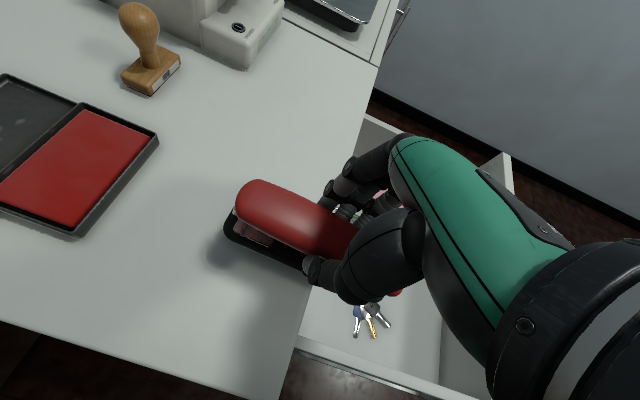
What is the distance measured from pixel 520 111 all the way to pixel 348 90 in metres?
1.522

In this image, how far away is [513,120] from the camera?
1.501 meters

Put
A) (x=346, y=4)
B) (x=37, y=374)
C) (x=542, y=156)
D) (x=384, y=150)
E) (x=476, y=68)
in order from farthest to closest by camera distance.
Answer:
(x=542, y=156) > (x=476, y=68) > (x=37, y=374) > (x=346, y=4) > (x=384, y=150)

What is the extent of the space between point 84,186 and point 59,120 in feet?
0.227

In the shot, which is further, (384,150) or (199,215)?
(199,215)

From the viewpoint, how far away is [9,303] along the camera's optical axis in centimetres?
18.6

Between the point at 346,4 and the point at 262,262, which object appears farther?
the point at 346,4

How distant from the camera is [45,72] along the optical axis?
0.264 metres

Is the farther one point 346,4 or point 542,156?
point 542,156

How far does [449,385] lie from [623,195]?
7.272ft

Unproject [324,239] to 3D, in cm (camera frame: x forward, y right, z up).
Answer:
(18.1, 0.3, -2.7)

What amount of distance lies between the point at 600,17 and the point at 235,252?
162.2 cm

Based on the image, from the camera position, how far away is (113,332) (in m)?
0.196

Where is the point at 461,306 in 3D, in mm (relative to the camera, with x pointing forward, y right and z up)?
(72, 38, -29)

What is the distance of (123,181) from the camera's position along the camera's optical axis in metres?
0.233

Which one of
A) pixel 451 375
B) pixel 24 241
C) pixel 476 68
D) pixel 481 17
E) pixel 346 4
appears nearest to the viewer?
pixel 24 241

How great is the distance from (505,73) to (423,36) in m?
0.447

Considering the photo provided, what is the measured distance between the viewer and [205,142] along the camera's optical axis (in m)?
0.284

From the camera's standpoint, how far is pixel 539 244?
7.2 cm

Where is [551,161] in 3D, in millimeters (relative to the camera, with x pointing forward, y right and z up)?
(1649, 1428, 238)

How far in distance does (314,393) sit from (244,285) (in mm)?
883

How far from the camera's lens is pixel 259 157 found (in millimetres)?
296

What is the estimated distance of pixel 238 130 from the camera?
303 mm
